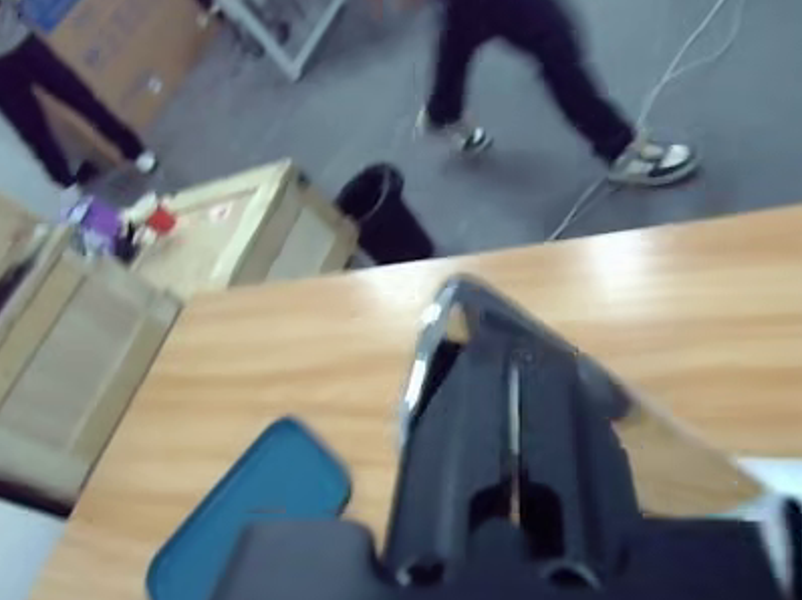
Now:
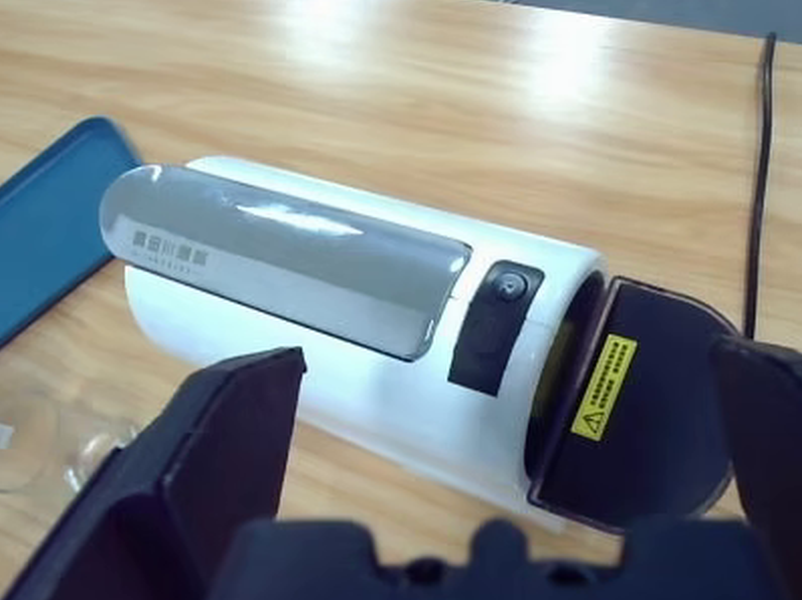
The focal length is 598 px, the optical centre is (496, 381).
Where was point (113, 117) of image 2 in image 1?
[296, 414]
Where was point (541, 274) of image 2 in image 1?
out of view
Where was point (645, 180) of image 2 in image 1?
out of view
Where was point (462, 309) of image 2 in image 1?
out of view
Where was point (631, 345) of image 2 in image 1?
out of view
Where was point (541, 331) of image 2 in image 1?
out of view
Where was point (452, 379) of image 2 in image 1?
out of view
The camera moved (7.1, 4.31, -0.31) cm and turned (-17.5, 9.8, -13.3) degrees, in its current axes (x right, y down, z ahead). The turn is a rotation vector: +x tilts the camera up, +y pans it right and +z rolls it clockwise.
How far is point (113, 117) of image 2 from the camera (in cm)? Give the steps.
Same point in image 1: (296, 414)
Lens distortion: small
Without the rotation = (296, 414) rotated by (17.5, -9.8, 13.3) degrees = (182, 158)
Parallax in x = 182 - 113 = 69 px
Pixels from centre = 182 - 496 = -314 px
Depth = (focal length * move right - pixels from centre * move ahead) / parallax = (598 * 7.1 - (-314) * (-0.31)) / 69 = (4245.8 - 97.34) / 69 = 4148.46 / 69 = 60.1 cm
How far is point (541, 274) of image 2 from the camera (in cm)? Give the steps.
Same point in image 1: out of view, so can't triangulate
Estimated depth ~ 20.9 cm
